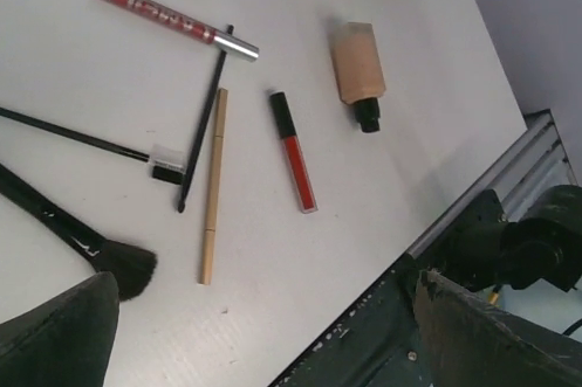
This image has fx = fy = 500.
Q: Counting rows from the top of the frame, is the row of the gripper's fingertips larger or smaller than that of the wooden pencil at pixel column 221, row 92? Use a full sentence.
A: The row number is larger for the gripper's fingertips.
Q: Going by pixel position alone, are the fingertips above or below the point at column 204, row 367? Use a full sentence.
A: The fingertips appear above the point at column 204, row 367 in the picture.
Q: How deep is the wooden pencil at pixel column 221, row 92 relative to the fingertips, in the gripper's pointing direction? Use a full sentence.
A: Looking down the gripper's axis, the fingertips are behind the wooden pencil at pixel column 221, row 92 by 24.7 cm.
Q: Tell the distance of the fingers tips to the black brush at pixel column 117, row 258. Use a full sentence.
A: Measured at the fingertips, my distance to the black brush at pixel column 117, row 258 is 20.0 cm.
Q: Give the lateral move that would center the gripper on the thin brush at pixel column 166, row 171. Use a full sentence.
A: The sideways correction needed to align the end effector with the thin brush at pixel column 166, row 171 is 7.2 cm to the left.
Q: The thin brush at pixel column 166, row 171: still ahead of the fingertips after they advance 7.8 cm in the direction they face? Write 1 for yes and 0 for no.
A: 1
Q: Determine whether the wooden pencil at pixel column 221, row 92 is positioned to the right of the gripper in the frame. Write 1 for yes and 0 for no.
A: 0
